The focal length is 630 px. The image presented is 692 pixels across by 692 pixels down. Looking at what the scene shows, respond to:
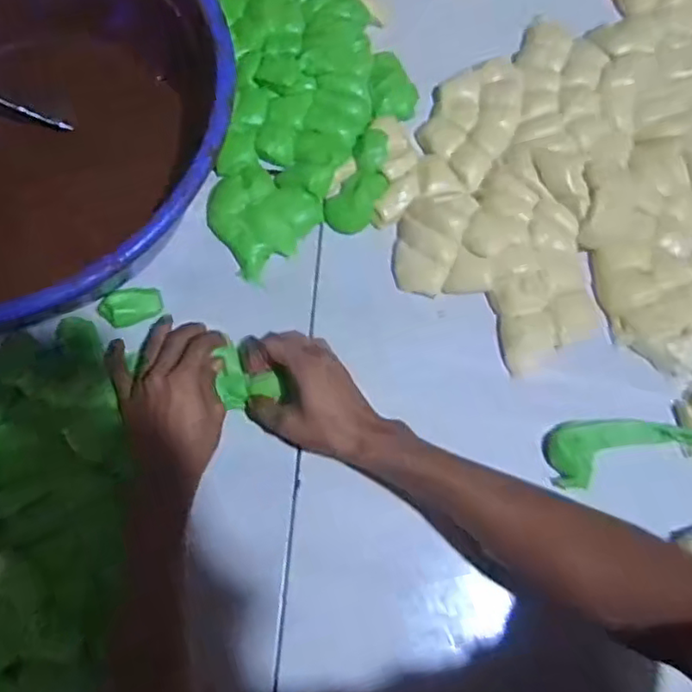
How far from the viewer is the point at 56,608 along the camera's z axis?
0.493 metres

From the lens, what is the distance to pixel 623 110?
65.1 cm

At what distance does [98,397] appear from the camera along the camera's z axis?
1.745 feet

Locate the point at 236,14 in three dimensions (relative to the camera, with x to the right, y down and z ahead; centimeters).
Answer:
(-12.2, -37.1, 66.6)

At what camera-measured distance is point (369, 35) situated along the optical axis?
2.218ft

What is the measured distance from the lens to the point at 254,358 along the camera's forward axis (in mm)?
553

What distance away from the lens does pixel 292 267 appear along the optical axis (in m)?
0.608

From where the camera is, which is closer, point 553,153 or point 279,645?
point 279,645

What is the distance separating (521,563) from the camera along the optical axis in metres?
0.471

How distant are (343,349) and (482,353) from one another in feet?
0.417

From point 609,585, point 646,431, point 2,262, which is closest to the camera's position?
point 609,585

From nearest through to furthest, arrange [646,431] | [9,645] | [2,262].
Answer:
[9,645], [646,431], [2,262]

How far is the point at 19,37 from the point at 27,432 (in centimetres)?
42.1

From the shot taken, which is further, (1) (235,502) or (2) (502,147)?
(2) (502,147)

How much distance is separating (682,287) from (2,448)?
0.619 meters

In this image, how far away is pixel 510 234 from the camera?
1.982ft

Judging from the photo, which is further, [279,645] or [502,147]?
[502,147]

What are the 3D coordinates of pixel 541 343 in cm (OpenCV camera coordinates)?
(17.5, -0.5, 59.4)

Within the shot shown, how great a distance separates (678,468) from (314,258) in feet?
1.239

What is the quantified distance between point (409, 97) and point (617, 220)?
0.785 ft

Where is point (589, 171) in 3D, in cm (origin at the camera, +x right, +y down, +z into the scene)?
(23.2, -16.9, 61.9)

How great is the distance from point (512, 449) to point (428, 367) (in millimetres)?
101

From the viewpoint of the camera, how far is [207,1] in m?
0.509
